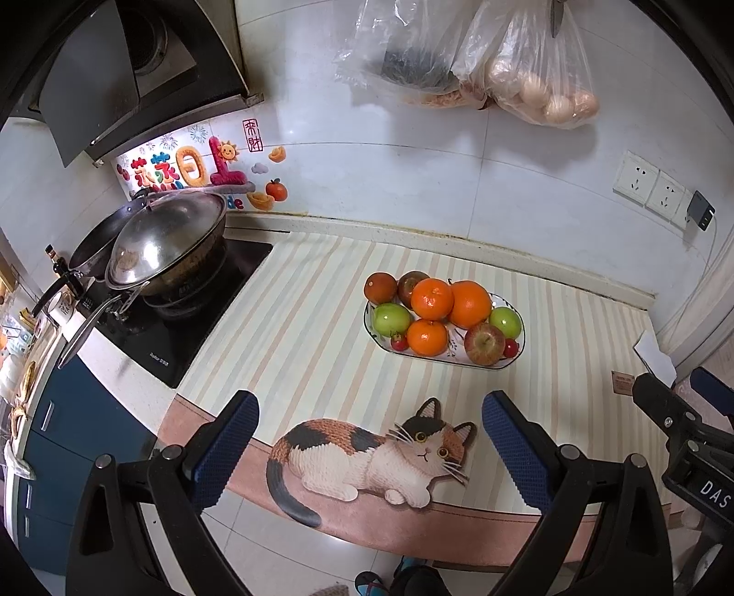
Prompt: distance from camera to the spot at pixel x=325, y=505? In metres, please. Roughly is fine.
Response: roughly 0.30 m

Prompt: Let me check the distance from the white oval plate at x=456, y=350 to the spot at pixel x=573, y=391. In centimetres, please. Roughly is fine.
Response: roughly 23 cm

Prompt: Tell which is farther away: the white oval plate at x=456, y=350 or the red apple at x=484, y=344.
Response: the white oval plate

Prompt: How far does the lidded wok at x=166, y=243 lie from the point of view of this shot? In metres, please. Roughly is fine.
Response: roughly 0.41 m

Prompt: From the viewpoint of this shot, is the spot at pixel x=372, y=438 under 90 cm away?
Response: yes

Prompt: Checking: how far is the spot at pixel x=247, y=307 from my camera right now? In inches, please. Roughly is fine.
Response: roughly 21 in

